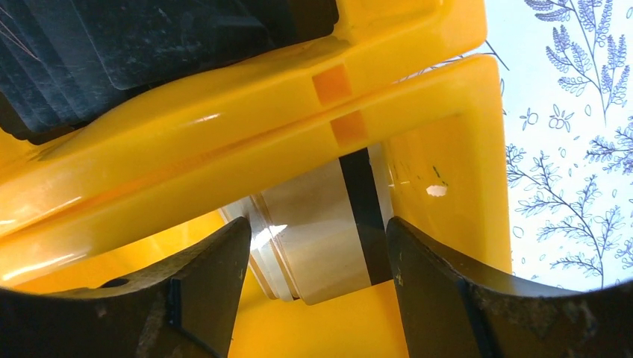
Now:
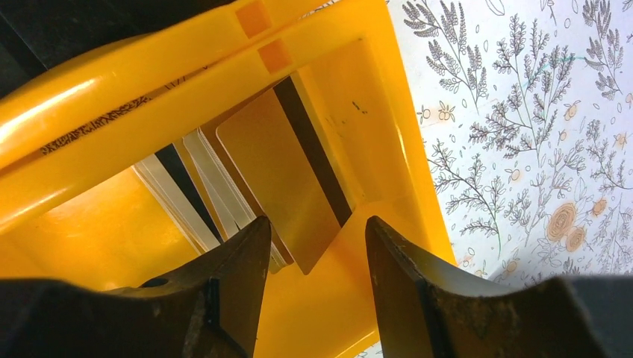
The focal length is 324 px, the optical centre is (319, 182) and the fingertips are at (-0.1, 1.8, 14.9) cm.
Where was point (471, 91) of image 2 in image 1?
[601, 95]
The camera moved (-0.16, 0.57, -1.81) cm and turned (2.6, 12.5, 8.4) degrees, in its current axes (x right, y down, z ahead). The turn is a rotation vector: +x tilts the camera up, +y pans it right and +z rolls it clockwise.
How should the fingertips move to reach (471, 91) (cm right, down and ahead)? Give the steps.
Match in image 1: (601, 95)
Lens distortion: small, but the shift is too small to rely on once the turn is undone
Depth by eye ≈ 20.8 cm
Right of the camera = (x - centre x) × depth / focal length = (471 - 319) × 20.8 / 324 = 9.8 cm
Down from the camera = (y - centre y) × depth / focal length = (91 - 182) × 20.8 / 324 = -5.8 cm
From the fingertips = (right, down, depth) - fingertips = (9.8, -5.8, 20.8) - (-0.1, 1.8, 14.9) = (9.9, -7.6, 5.9) cm
Between the fingers? no
